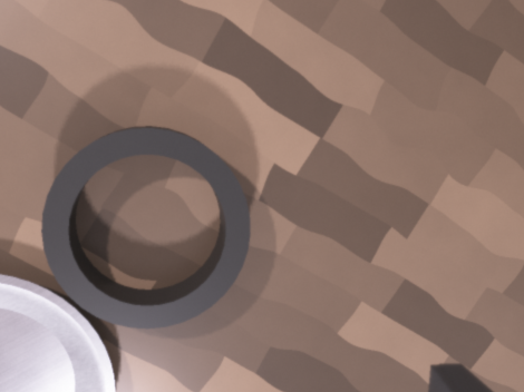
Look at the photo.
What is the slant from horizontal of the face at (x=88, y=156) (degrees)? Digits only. 0
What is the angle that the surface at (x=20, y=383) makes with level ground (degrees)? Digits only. 0
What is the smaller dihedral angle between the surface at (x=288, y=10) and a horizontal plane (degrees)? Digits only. 0
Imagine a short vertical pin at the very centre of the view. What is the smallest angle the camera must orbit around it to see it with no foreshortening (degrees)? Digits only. 75
